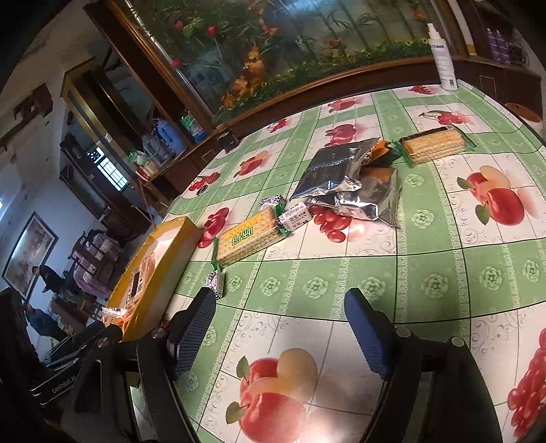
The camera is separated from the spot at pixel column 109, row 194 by 109.9 in.
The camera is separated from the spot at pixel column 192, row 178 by 61.8 in.
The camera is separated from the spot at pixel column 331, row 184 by 7.1 in.
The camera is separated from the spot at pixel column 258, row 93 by 44.0 in.
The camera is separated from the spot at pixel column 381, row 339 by 2.6 in.
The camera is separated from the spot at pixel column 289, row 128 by 19.5 in.
